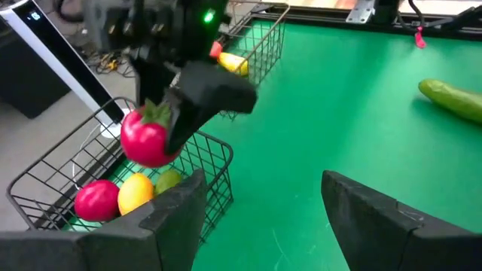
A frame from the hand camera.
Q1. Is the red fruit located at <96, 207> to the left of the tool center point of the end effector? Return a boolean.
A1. true

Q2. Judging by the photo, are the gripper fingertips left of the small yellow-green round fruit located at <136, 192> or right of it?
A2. right

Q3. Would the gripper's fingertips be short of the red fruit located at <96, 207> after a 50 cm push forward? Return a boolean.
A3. false

